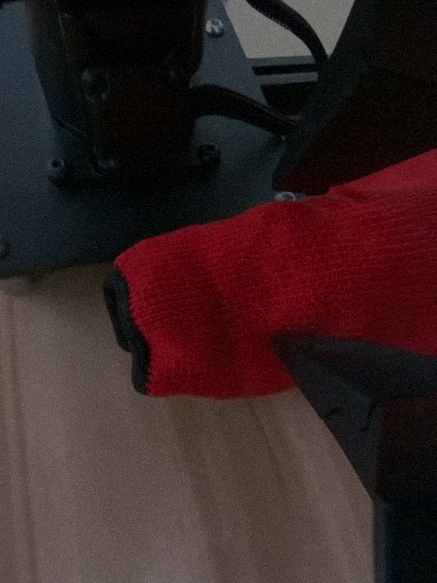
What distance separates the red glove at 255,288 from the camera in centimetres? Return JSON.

{"estimate_cm": 10.7}

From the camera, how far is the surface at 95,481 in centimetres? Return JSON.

{"estimate_cm": 12.8}

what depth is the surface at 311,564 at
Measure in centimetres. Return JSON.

{"estimate_cm": 12.7}

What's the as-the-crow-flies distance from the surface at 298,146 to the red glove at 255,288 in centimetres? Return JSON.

{"estimate_cm": 3.8}

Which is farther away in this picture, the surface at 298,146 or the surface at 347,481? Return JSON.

{"estimate": "surface at 347,481"}

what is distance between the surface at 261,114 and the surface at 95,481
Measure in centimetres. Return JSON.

{"estimate_cm": 14.5}

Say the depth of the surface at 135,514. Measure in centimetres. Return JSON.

{"estimate_cm": 12.5}

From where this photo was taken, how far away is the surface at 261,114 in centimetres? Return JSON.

{"estimate_cm": 15.1}

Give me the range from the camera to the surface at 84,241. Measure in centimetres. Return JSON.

{"estimate_cm": 13.5}

